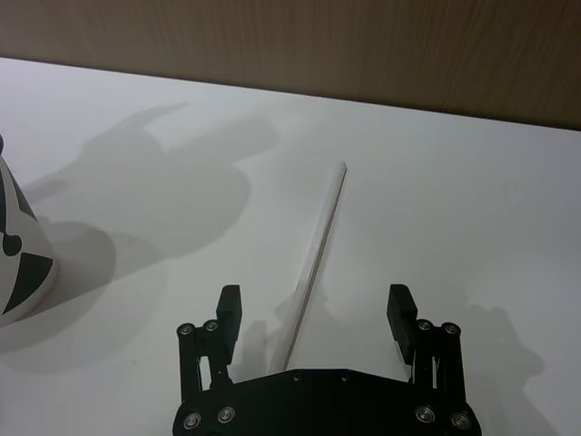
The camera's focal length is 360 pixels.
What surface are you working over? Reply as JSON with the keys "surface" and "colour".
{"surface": "smooth flat tabletop", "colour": "white"}
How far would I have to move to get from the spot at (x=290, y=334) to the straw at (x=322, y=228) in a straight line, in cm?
8.1 centimeters
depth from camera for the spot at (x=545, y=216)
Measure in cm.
25.5 centimeters
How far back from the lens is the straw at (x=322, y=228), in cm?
24.8 centimeters
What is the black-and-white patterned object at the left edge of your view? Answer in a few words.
Possibly a patterned cup
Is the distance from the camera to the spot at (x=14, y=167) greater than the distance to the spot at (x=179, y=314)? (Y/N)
Y
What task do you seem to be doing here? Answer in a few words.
Probably picking up a thin white stick
